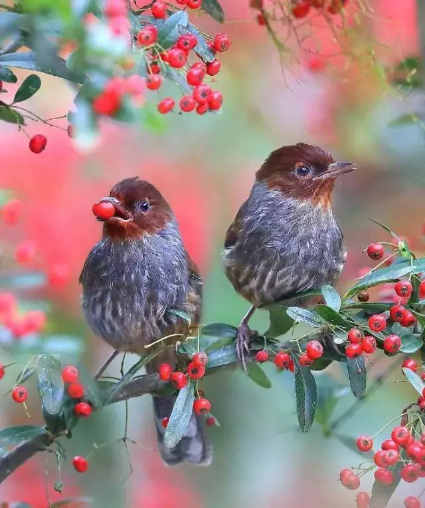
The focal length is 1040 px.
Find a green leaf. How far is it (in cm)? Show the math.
Location: (305, 395)
Edges: (295, 355), (307, 431)
Size in the image = √((307 − 295)² + (431 − 355)²) = 77 px
Actual size ≈ 3.9 cm
Depth = focal length × actual size ÷ size in the image = 1040 × 3.9 ÷ 77 = 52.7 cm
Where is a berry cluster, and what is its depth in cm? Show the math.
Location: (182, 382)
Edges: (168, 363), (208, 425)
Size in the image = √((208 − 168)² + (425 − 363)²) = 74 px
Actual size ≈ 3.7 cm
Depth = focal length × actual size ÷ size in the image = 1040 × 3.7 ÷ 74 = 52.0 cm
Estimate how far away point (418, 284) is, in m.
0.525
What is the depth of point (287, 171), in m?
0.588
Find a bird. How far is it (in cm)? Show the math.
Location: (145, 294)
Edges: (121, 181), (179, 462)
Size in the image = √((179 − 121)² + (462 − 181)²) = 287 px
Actual size ≈ 16.3 cm
Depth = focal length × actual size ÷ size in the image = 1040 × 16.3 ÷ 287 = 59.1 cm
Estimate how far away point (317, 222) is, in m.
0.602
